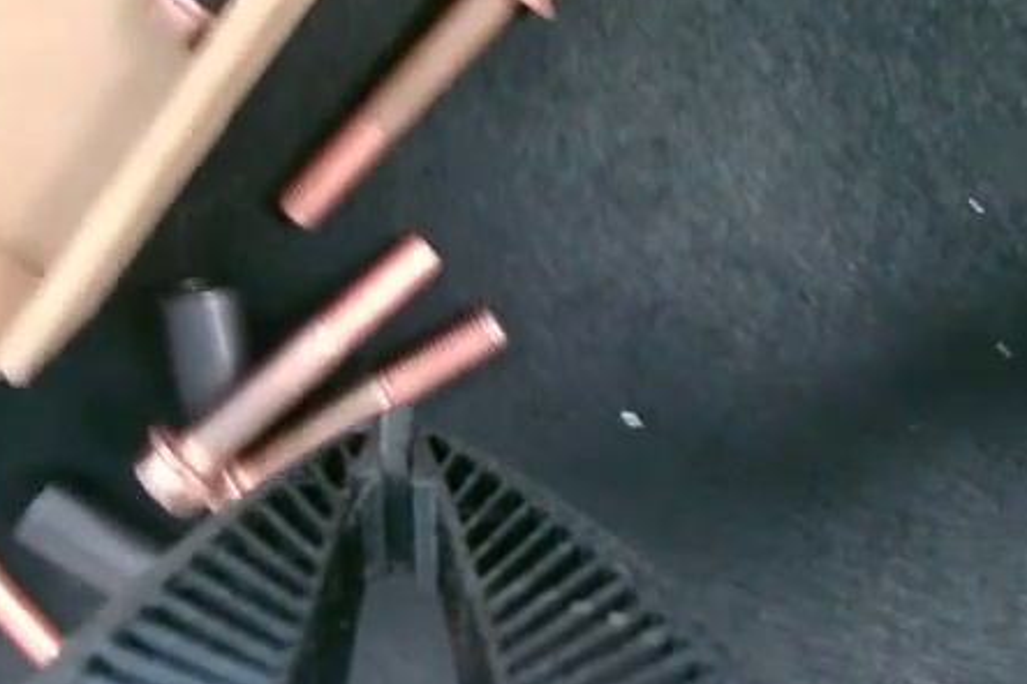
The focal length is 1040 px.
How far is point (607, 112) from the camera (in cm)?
20.8
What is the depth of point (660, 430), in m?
0.223
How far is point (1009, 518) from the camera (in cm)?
22.6
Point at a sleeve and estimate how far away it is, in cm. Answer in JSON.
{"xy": [209, 345], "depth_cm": 21.8}
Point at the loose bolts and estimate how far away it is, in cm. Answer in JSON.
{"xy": [415, 82], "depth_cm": 20.2}
